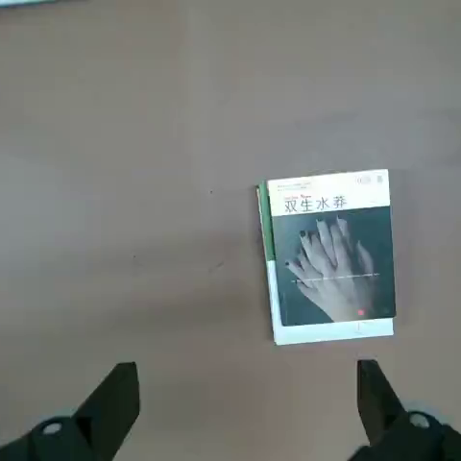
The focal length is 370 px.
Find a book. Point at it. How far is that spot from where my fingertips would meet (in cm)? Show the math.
Where the fingertips would meet: pixel (250, 362), depth ≈ 15.6 cm
Book: pixel (326, 223), depth ≈ 51.9 cm
Ahead = object depth − fingertip depth = 51.9 − 15.6 = 36.3 cm
Right of the fingertips ≈ 8.5 cm
Down from the fingertips ≈ -6.7 cm
Distance = √(ahead² + right² + down²) = √(36.3² + 8.5² + (-6.7)²) = 37.9 cm
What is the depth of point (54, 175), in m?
0.57
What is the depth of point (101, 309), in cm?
58.5
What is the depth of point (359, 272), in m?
0.53
